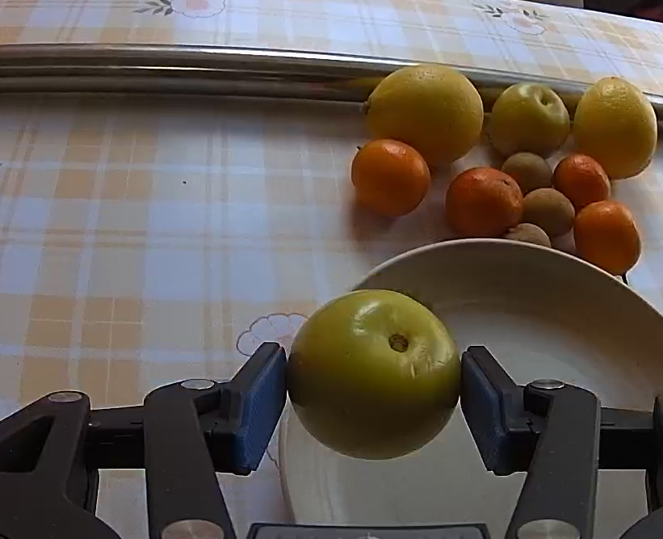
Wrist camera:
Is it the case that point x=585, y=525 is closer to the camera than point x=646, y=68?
Yes.
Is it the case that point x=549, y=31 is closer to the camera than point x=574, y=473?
No.
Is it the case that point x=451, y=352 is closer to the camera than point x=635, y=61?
Yes.
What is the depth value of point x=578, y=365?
26.1 cm.
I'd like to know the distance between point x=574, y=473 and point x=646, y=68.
50.6 cm.
